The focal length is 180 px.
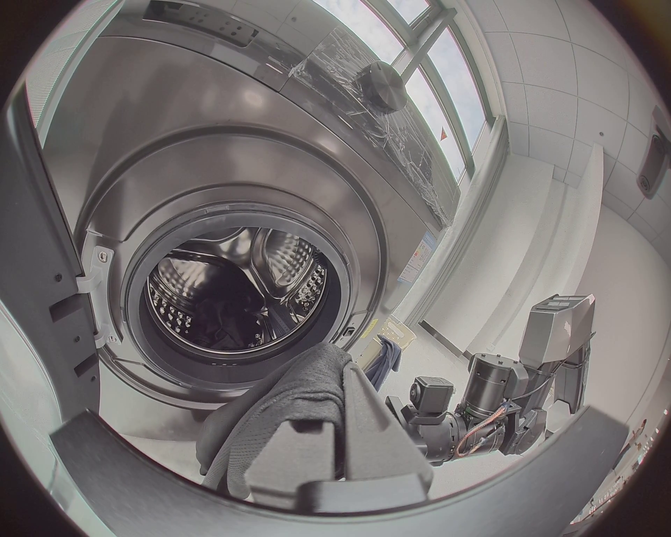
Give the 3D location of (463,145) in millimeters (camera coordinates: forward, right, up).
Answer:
(1424, 1344, 1290)

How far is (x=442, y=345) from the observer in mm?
2072

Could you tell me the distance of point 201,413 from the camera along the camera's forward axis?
23.8cm

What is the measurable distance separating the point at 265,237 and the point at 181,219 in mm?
339

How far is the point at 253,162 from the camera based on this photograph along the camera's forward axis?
13.9 centimetres

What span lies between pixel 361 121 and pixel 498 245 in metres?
2.600

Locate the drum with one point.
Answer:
(231, 294)

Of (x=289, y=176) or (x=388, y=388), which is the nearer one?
(x=289, y=176)

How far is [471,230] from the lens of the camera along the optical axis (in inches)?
73.26

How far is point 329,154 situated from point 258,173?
71mm

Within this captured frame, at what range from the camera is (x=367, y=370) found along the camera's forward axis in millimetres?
600

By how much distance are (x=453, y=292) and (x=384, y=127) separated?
2520mm

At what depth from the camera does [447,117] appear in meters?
1.159

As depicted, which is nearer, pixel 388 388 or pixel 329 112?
pixel 329 112

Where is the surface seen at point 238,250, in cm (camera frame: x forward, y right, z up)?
(43.4, -25.2, 4.5)

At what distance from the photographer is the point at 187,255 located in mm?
378

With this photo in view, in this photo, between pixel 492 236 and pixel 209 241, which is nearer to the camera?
pixel 209 241

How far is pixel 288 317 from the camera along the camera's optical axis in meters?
0.527
